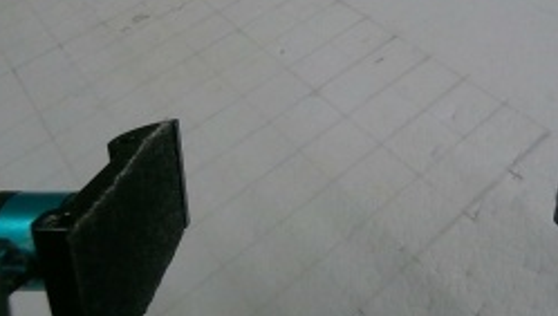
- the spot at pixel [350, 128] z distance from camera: 18.5cm
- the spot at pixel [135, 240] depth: 8.2cm
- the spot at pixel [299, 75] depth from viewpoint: 20.8cm
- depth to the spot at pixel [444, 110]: 18.2cm
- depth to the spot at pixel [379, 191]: 16.7cm
